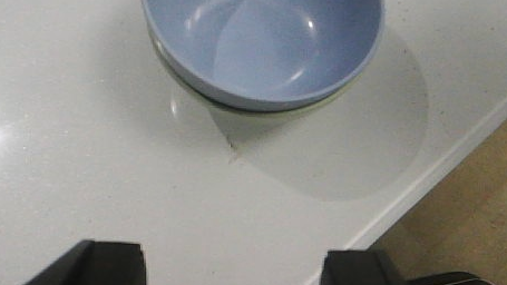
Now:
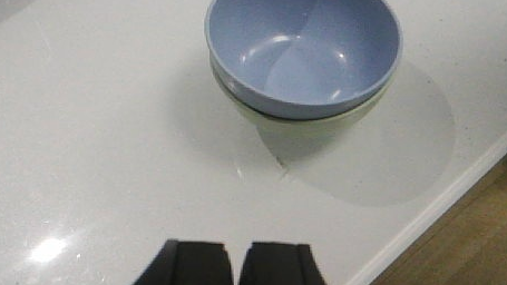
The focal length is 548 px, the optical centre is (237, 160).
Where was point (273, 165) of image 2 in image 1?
[222, 146]
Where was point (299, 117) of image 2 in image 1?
[255, 108]
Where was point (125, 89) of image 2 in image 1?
[43, 38]
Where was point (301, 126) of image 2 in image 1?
[257, 117]
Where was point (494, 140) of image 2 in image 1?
[469, 128]
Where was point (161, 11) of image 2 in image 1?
out of view
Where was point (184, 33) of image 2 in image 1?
out of view
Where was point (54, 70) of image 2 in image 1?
out of view
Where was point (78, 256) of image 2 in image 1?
out of view
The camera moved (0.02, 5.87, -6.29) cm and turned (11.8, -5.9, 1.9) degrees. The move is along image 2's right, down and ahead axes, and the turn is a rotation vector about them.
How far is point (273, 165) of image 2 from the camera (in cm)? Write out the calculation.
Same point in image 1: (222, 146)
Lens distortion: small
Without the rotation = (222, 146) rotated by (-11.8, 5.9, -1.9) degrees = (280, 260)
Disparity in y = 260 - 165 = 95 px
Pixels from centre = 260 - 160 = 100 px
Depth = (focal length * move down - pixels from centre * move ahead) / disparity = (548 * 5.87 - 100 * (-6.29)) / 95 = (3216.76 - (-629)) / 95 = 3845.76 / 95 = 40.5 cm
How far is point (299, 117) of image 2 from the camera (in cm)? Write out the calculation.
Same point in image 1: (255, 108)
Lens distortion: small
Without the rotation = (255, 108) rotated by (-11.8, 5.9, -1.9) degrees = (312, 220)
Disparity in y = 220 - 117 = 103 px
Pixels from centre = 220 - 160 = 60 px
Depth = (focal length * move down - pixels from centre * move ahead) / disparity = (548 * 5.87 - 60 * (-6.29)) / 103 = (3216.76 - (-377.4)) / 103 = 3594.16 / 103 = 34.9 cm
